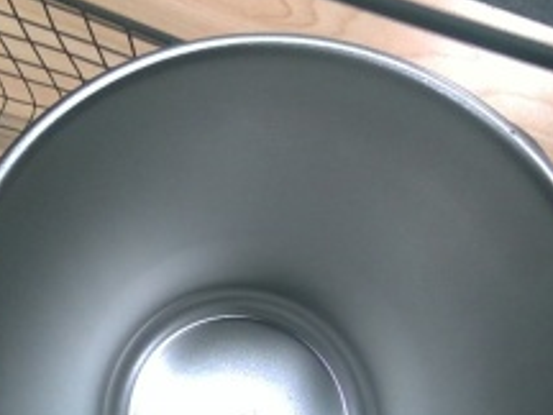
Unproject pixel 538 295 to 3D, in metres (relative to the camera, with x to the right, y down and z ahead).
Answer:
(0.035, 0.012, 0.079)

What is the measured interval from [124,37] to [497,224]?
199 millimetres

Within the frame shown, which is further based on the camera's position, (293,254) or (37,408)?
(293,254)

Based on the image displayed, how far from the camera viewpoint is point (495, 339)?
0.084 m

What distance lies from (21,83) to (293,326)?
0.171 meters

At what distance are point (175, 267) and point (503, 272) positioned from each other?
0.054 metres

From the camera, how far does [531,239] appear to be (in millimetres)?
80

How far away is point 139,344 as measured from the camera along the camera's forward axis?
106mm

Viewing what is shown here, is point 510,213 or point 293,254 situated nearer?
point 510,213

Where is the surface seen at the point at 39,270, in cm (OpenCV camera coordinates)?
(-3.5, 0.9, 7.8)

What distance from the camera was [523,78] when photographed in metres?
0.257

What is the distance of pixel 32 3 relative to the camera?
0.245 meters

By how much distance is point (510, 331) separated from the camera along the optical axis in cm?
8.2

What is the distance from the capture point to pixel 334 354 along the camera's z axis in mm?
112

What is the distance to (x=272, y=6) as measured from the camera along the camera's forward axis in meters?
0.260

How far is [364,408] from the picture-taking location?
10.6 centimetres

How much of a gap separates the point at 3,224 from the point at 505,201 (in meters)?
0.068

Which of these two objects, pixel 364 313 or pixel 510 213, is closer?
pixel 510 213

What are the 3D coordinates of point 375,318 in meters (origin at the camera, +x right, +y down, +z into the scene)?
(0.018, 0.020, 0.102)

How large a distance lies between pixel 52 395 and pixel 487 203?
0.231 feet

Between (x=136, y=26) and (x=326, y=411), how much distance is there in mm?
105
